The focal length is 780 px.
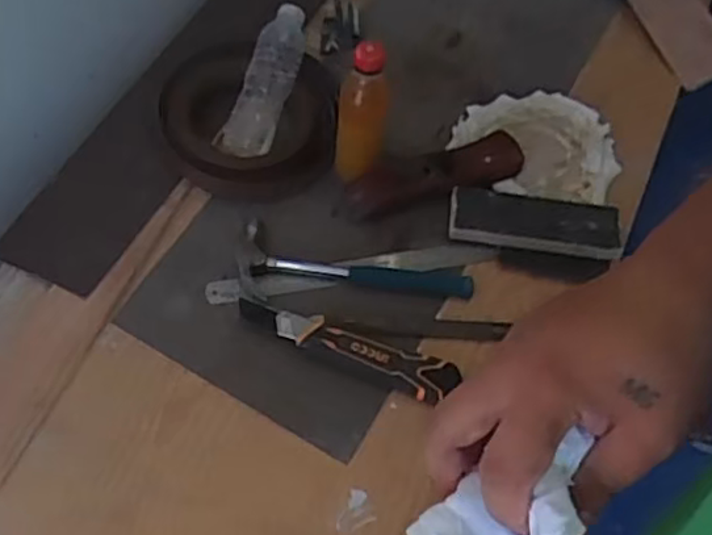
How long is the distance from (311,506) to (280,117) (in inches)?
18.18

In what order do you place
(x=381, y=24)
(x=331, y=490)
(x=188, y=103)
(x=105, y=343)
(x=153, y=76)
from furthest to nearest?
(x=381, y=24) > (x=153, y=76) > (x=188, y=103) > (x=105, y=343) > (x=331, y=490)

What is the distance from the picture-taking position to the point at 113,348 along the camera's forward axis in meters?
0.779

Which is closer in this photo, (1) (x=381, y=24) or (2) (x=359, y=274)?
(2) (x=359, y=274)

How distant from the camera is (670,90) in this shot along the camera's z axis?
1.028m

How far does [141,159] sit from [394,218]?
290 millimetres

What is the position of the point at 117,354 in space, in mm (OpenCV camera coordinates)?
(-246, 89, 776)

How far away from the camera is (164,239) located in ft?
2.765

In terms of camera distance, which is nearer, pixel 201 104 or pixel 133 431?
pixel 133 431

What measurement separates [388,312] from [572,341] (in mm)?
484

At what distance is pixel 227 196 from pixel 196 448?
296mm

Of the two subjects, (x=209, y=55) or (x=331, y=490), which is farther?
(x=209, y=55)

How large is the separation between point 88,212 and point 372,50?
1.208 ft

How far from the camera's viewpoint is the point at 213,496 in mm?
700

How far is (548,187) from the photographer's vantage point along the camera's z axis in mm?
906

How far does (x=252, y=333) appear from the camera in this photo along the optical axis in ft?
2.618

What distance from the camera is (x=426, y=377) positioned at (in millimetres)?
763

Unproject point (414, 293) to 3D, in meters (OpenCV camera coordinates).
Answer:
(0.059, 0.028, 0.832)

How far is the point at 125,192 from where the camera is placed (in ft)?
2.889

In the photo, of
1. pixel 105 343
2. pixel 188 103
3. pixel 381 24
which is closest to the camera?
pixel 105 343

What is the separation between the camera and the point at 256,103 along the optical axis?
92.3 cm

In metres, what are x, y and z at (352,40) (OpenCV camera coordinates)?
(-0.008, -0.298, 1.065)

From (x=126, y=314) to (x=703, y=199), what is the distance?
1.902 feet
